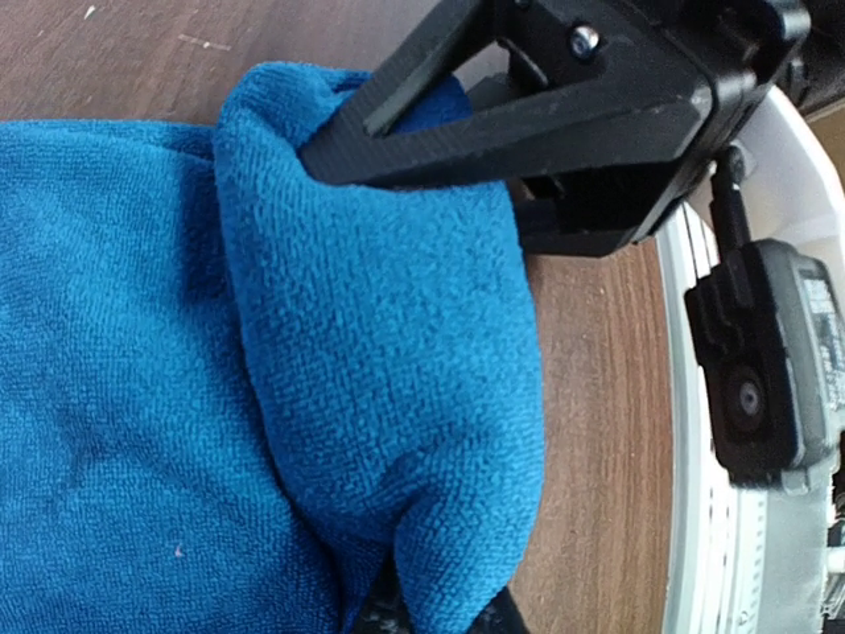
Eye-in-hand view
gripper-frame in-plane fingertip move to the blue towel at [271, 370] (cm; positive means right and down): -3.3, -4.6
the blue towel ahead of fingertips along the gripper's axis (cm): 0.8
